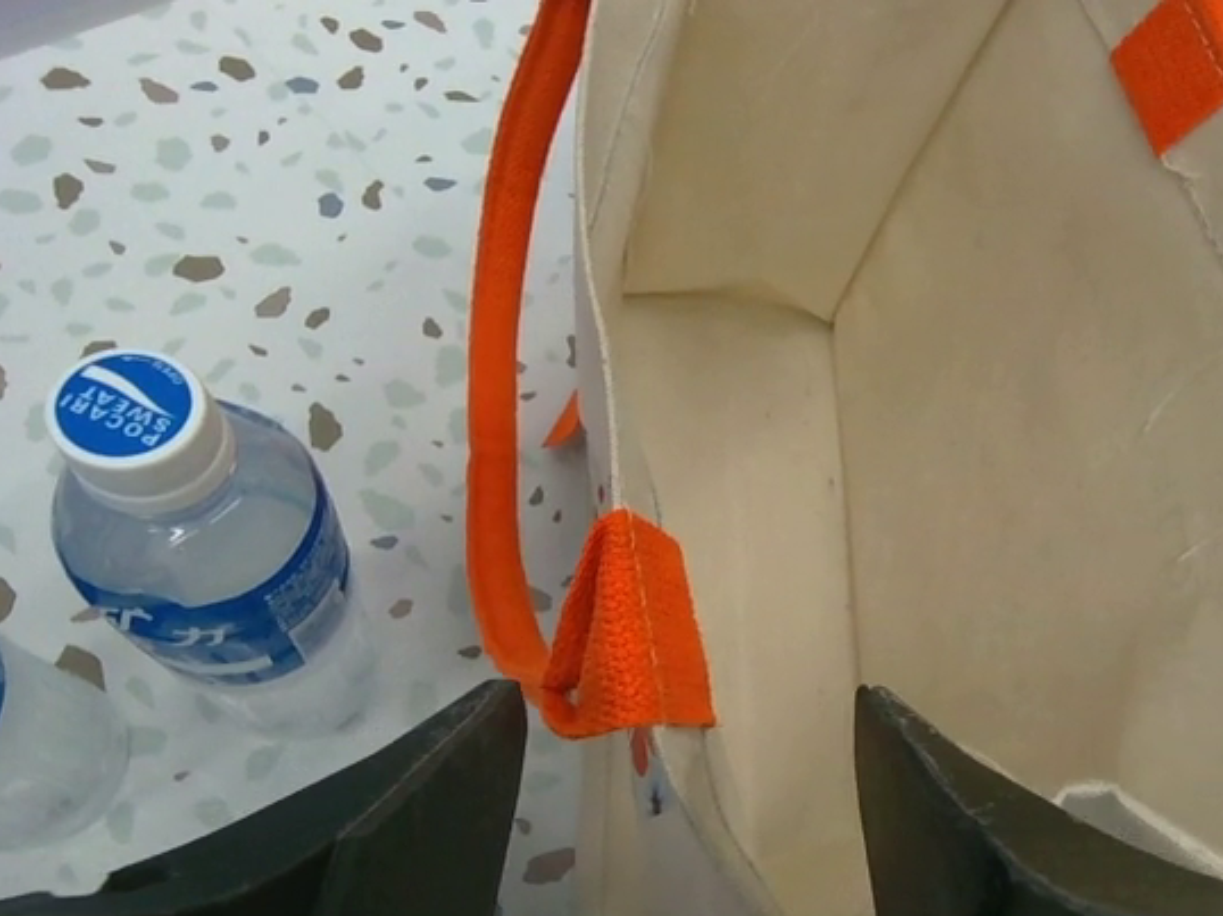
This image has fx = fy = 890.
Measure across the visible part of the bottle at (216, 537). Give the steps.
True size ≈ 6.7 cm
Edges: (138, 643), (293, 436)
Size in pixels = √((293 - 138)² + (643 - 436)²) = 259 px
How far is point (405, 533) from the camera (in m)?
0.40
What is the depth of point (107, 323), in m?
0.40
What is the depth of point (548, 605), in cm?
39.9
